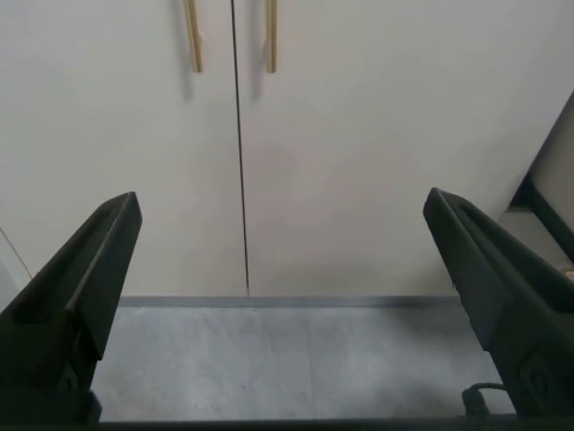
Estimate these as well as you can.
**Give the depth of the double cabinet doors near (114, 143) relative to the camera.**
48.8 cm.

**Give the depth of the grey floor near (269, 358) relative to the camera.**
75.2 cm.

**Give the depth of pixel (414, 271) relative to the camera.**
70.3 cm.

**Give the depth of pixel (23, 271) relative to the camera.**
64.8 cm.

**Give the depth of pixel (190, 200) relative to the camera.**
55.9 cm.

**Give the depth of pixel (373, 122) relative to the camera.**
49.7 cm.

